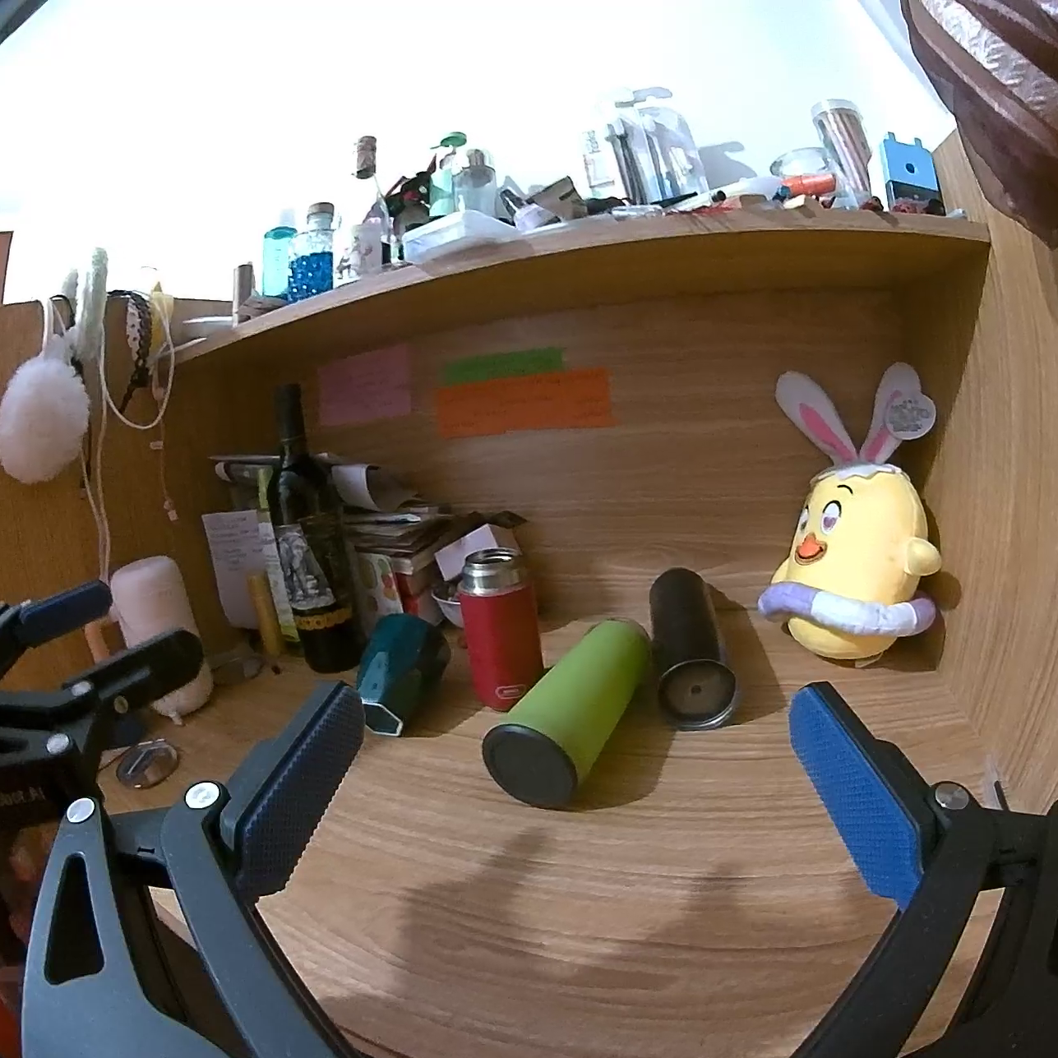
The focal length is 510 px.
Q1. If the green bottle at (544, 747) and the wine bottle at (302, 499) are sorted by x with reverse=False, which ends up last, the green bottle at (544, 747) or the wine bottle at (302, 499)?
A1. the green bottle

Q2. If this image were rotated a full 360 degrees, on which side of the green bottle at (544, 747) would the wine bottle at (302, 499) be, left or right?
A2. left

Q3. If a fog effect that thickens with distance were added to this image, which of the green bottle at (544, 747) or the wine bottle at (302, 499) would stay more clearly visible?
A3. the green bottle

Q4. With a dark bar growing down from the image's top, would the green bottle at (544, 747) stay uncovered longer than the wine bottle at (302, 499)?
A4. yes

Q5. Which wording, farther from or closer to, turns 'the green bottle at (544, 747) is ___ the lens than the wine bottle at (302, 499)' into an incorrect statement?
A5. farther from

